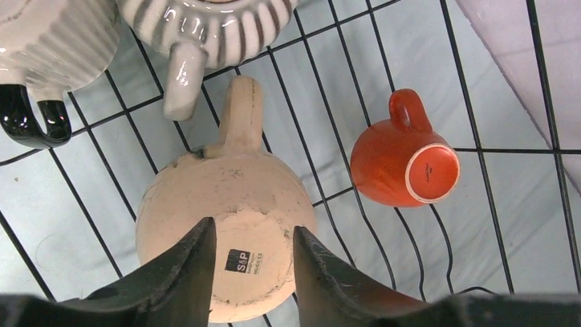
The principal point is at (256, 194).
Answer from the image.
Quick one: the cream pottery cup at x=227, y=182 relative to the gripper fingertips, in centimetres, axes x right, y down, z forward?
(-1.2, -2.3, 1.5)
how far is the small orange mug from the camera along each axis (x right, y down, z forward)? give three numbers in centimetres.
(9.2, -2.1, 21.4)
